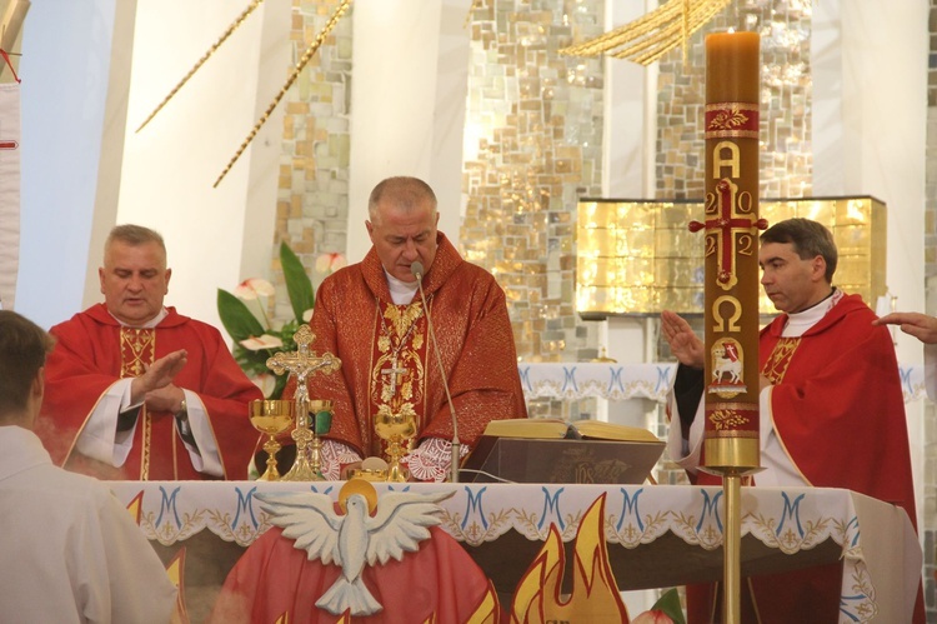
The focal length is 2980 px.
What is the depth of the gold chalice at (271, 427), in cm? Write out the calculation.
Edges: (270, 399), (270, 481)
Actual size ≈ 23.1 cm
Size in pixels = 481 - 399 = 82 px
Depth = focal length × actual size / size in pixels = 2980 × 23.1 / 82 = 839.5 cm
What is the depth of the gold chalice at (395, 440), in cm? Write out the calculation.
Edges: (400, 411), (400, 482)
Actual size ≈ 19.9 cm
Size in pixels = 482 - 411 = 71 px
Depth = focal length × actual size / size in pixels = 2980 × 19.9 / 71 = 835.2 cm
